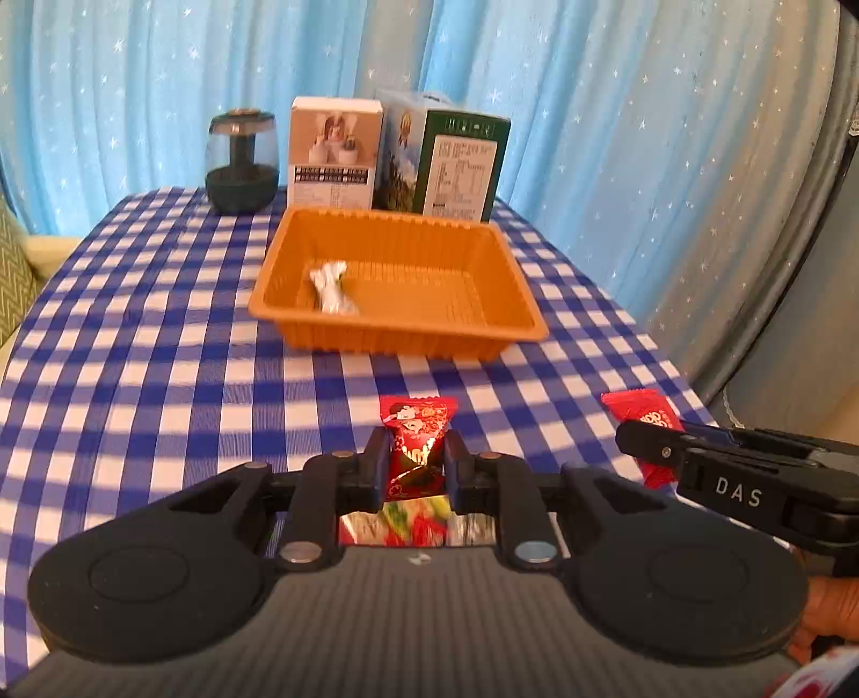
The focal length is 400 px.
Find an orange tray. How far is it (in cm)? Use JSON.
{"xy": [321, 327], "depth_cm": 35.2}
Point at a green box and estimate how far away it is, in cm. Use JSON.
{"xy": [461, 166], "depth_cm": 51.5}
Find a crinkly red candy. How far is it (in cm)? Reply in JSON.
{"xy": [416, 429], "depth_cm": 14.8}
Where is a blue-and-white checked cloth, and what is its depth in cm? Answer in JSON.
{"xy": [160, 333], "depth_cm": 36.0}
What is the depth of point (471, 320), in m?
0.459
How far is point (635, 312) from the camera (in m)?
1.129
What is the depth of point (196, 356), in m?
0.350
